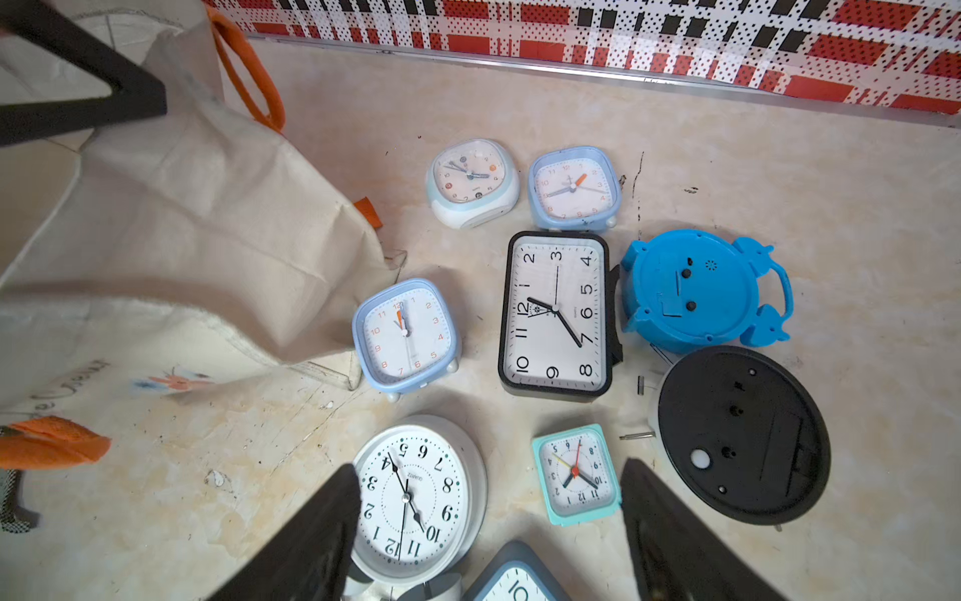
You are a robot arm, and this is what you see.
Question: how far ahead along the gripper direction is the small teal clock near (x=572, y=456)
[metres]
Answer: 0.134

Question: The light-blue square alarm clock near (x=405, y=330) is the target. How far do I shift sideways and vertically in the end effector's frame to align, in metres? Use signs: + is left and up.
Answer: [0.076, -0.081]

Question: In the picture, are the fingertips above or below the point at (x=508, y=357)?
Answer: below

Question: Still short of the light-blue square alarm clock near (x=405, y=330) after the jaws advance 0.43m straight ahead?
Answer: no

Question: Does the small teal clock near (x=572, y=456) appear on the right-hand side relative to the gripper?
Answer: yes

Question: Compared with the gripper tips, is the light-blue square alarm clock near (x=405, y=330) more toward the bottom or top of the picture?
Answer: top

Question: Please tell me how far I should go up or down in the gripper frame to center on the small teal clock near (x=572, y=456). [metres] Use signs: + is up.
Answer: -0.149

